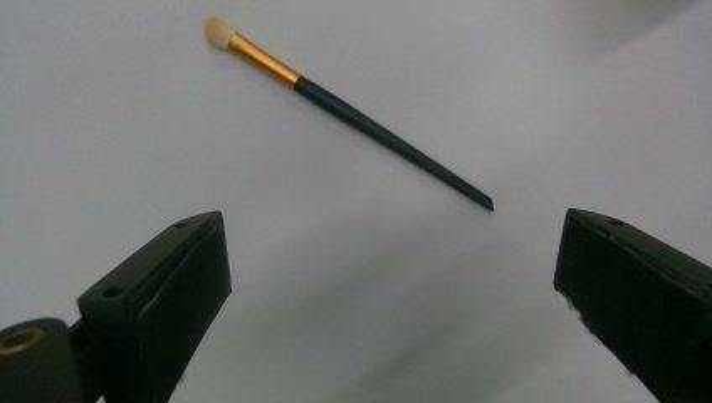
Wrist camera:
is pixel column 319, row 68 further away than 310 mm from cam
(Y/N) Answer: N.
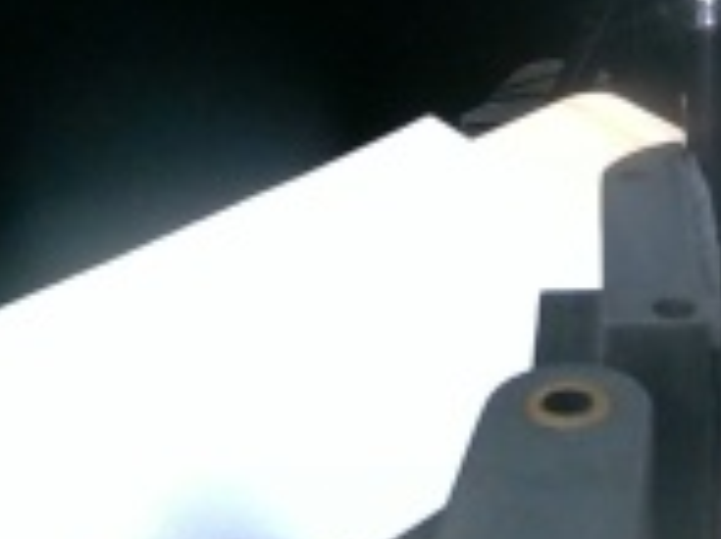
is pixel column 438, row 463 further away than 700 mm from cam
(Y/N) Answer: N.
